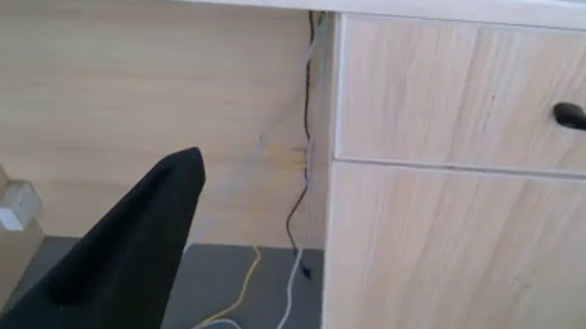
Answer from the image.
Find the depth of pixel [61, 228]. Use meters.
1.343
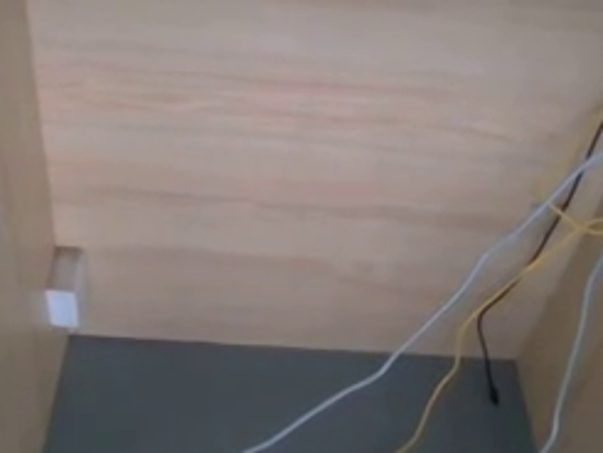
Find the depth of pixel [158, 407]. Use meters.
1.174
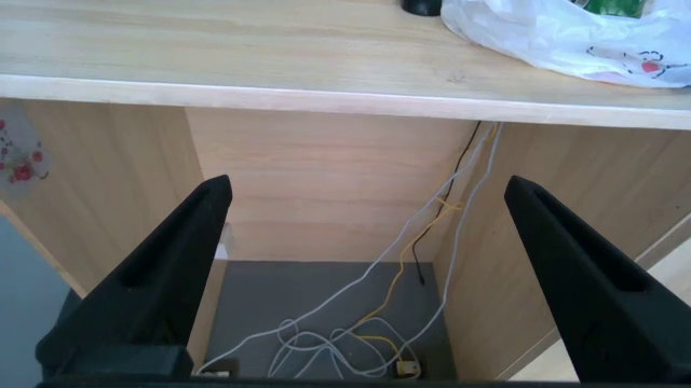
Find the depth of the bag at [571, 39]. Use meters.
0.296
